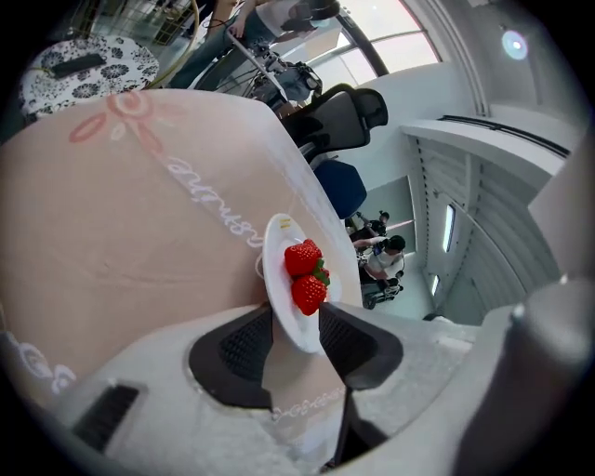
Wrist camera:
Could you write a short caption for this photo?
A robot gripper reaches toward a white plate of red strawberries on a tablecloth-covered table.
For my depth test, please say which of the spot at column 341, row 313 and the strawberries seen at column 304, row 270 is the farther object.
the strawberries seen at column 304, row 270
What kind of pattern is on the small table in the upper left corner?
It has a black floral pattern on a white background.
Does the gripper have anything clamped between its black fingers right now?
No, its fingers are open on either side of the plate's near end, and nothing appears to be clamped between them.
